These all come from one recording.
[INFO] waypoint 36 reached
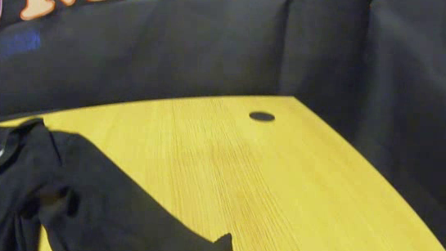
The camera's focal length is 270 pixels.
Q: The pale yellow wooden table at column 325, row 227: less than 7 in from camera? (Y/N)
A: N
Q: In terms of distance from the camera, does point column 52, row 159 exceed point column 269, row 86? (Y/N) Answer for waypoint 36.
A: N
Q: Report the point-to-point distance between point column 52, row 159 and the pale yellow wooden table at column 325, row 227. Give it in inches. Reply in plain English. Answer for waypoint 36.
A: It comes to 14.9 in.
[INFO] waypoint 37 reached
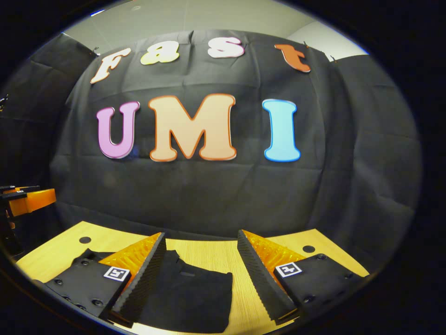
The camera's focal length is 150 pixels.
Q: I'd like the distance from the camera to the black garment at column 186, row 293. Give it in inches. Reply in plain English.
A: It's 8.6 in away.
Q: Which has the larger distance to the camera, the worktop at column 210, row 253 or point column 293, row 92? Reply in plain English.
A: Point column 293, row 92, I'd say.
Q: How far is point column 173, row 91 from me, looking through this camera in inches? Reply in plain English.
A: It's about 22.8 in away.
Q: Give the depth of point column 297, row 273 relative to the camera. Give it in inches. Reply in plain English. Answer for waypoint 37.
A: Depth: 2.2 in.
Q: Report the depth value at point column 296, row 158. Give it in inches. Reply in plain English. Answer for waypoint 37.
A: It's 23.6 in away.
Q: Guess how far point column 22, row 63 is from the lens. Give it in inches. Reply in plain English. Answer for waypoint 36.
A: That's 26.5 in.
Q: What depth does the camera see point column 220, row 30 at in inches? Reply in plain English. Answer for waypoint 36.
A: Close to 27.5 in.
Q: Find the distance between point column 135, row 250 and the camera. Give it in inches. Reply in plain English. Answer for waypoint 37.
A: About 3.3 in from the camera.
